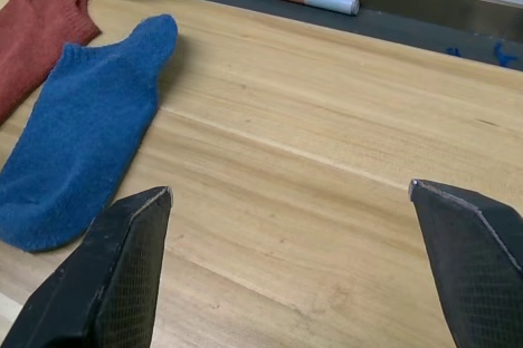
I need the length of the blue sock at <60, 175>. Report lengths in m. 0.168m
